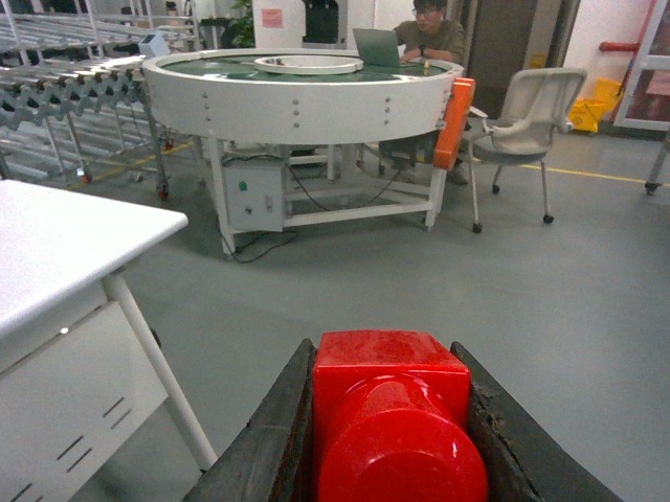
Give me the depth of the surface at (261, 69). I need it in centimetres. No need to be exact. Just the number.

220

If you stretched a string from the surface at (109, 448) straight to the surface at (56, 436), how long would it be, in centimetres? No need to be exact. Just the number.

11

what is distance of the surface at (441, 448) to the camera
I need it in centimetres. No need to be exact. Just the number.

6

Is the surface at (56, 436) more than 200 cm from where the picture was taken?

Nope

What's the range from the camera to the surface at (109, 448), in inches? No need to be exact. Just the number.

31

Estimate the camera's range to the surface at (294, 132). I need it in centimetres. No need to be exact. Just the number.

168

